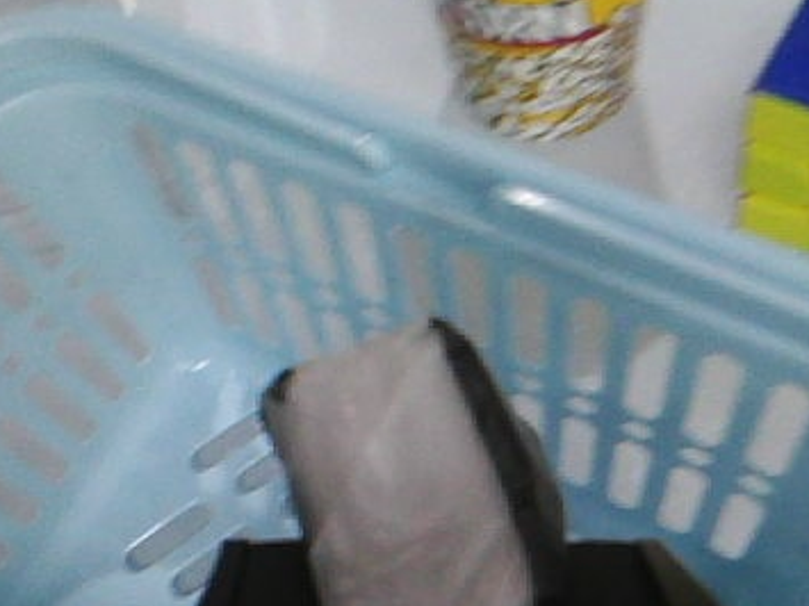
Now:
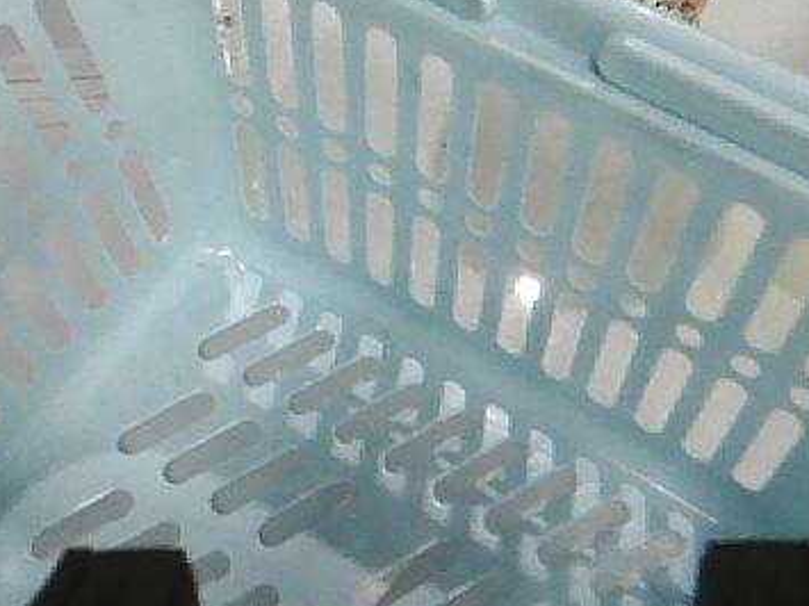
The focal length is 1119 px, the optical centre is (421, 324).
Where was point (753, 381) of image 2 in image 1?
[705, 469]
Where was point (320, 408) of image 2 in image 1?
hidden
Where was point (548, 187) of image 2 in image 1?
[477, 308]
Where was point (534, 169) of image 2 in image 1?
[461, 294]
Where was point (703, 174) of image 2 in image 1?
[608, 300]
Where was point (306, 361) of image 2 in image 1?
hidden
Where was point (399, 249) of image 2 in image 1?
hidden
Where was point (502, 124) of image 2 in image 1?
[423, 257]
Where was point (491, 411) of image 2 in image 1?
hidden
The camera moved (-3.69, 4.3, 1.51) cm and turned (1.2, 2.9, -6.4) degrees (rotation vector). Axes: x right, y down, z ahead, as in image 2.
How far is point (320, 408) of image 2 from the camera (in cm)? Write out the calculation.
Same point in image 1: hidden, so can't triangulate
Depth by eye ≈ 42.5 cm
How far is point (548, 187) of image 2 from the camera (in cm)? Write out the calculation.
Same point in image 1: (477, 308)
Lens distortion: small
Without the rotation = (477, 308) rotated by (-1.2, -2.9, 6.4) degrees = (421, 335)
Parallax in y = 335 - 187 = 148 px
Pixels from centre = 335 - 324 = 11 px
Depth = (focal length · move down - pixels from centre · move ahead) / parallax = (1119 · 4.3 - 11 · 1.51) / 148 = (4811.7 - 16.61) / 148 = 4795.09 / 148 = 32.4 cm
